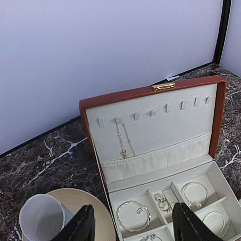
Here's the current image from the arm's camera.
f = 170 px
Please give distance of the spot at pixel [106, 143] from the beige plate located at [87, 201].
15 centimetres
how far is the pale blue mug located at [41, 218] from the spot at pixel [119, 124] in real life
22 centimetres
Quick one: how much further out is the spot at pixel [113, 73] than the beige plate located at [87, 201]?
21 centimetres
